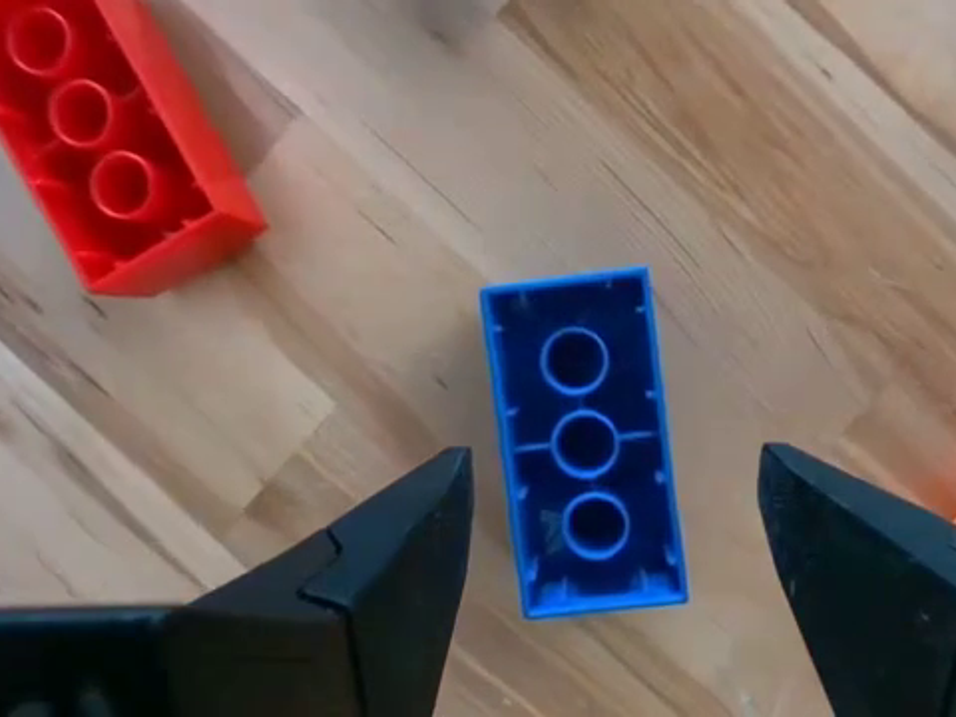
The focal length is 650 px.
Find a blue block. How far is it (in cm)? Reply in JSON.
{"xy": [570, 327], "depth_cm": 12.1}
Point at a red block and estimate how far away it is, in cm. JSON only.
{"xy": [68, 68], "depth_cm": 12.4}
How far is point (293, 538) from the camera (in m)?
0.150
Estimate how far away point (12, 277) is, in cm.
14.9
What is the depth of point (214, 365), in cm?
14.8
